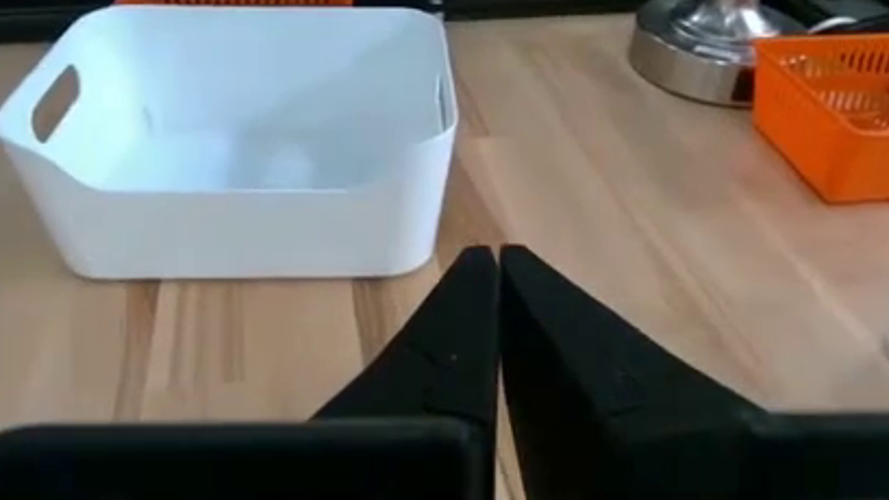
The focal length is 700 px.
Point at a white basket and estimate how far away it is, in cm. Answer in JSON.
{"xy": [240, 159], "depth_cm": 40.6}
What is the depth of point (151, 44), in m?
0.394
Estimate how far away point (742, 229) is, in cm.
37.8
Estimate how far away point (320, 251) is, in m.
0.319
